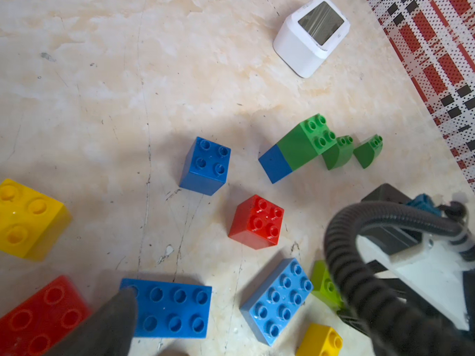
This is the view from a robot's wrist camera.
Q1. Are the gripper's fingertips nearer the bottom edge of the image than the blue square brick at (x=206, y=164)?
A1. Yes.

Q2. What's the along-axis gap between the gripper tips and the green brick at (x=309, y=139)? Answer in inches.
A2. Roughly 5.3 inches ahead of the tips.

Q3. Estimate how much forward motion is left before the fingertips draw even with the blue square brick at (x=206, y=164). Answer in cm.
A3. Something like 10.9 centimetres.

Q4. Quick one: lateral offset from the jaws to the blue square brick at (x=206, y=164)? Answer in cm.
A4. From here, 3.5 centimetres left.

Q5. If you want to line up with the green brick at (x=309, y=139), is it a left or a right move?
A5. Easy: right.

